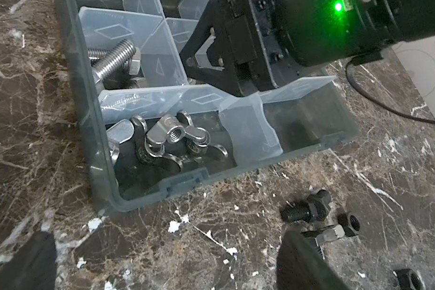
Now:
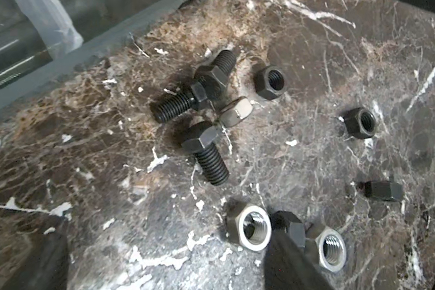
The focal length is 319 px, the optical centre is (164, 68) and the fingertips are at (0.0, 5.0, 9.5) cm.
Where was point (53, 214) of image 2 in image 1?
[228, 251]
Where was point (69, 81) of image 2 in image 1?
[240, 174]
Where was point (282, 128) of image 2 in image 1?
[355, 261]
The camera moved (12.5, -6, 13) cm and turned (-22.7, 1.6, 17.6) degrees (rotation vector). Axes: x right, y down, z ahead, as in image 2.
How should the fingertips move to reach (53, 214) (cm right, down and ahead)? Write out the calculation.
Match in image 1: (228, 251)
Lens distortion: small
Corrected for the turn = (228, 251) rotated by (22.7, -1.6, -17.6) degrees = (240, 87)
Shift in x = 240 − 53 = 187 px
Pixels from centre = 240 − 164 = 76 px
Depth = (focal length × move right − pixels from centre × move ahead) / shift = (319 × 12.5 − 76 × 13) / 187 = (3987.5 − 988) / 187 = 2999.5 / 187 = 16.0 cm
Right of the camera ≈ -5.6 cm
Down from the camera ≈ 6.8 cm
From the fingertips = (right, down, depth) − fingertips = (-5.6, 6.8, 16.0) − (0.0, 5.0, 9.5) = (-5.6, 1.8, 6.5) cm
Between the fingers? no
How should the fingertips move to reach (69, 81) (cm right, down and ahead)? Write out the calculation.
Match in image 1: (240, 174)
Lens distortion: small
Corrected for the turn = (240, 174) rotated by (22.7, -1.6, -17.6) degrees = (236, 20)
Shift in x = 236 − 69 = 167 px
Pixels from centre = 236 − 164 = 72 px
Depth = (focal length × move right − pixels from centre × move ahead) / shift = (319 × 12.5 − 72 × 13) / 167 = (3987.5 − 936) / 167 = 3051.5 / 167 = 18.3 cm
Right of the camera = (x − centre x) × depth / focal length = (69 − 164) × 18.3 / 319 = -5.4 cm
Down from the camera = (y − centre y) × depth / focal length = (81 − 68) × 18.3 / 319 = 0.7 cm
From the fingertips = (right, down, depth) − fingertips = (-5.4, 0.7, 18.3) − (0.0, 5.0, 9.5) = (-5.4, -4.3, 8.8) cm
Between the fingers? no
